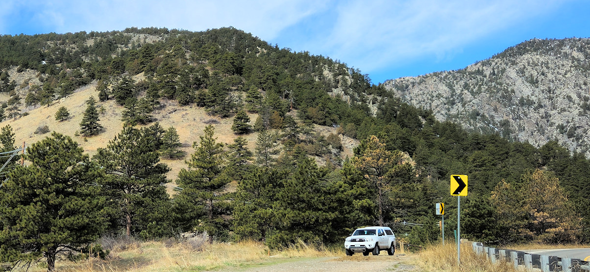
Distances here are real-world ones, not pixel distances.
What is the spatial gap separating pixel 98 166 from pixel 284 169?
636 inches

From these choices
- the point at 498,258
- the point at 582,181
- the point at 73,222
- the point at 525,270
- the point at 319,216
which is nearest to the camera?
the point at 525,270

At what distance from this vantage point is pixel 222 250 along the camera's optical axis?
24.2m

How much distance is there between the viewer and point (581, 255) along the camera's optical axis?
36.8 meters

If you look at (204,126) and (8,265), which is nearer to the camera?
(8,265)

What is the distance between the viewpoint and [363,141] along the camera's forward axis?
60.7 m

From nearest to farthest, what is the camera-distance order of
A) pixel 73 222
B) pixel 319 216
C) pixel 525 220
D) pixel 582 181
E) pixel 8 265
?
pixel 73 222
pixel 8 265
pixel 319 216
pixel 525 220
pixel 582 181

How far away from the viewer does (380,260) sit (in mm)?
21443

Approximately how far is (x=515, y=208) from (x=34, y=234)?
56.6 m

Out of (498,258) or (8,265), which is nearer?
(498,258)

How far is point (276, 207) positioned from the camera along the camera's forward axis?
1136 inches

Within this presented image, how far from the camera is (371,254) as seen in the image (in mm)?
24994

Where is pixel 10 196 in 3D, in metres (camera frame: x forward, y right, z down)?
(18.77, -11.71, 2.51)

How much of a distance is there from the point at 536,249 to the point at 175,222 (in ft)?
90.4

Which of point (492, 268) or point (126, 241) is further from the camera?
point (126, 241)

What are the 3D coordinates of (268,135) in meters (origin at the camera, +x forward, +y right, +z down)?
(66.19, -3.93, 0.10)

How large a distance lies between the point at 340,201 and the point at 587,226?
155 feet

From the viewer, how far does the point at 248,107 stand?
79.8 m

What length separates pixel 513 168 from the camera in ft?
279

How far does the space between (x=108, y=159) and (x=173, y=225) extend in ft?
26.6

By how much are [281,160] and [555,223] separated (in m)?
30.1

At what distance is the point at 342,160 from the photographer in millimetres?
67041

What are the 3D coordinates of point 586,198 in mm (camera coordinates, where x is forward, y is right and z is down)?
(80035, 38389, 8944)
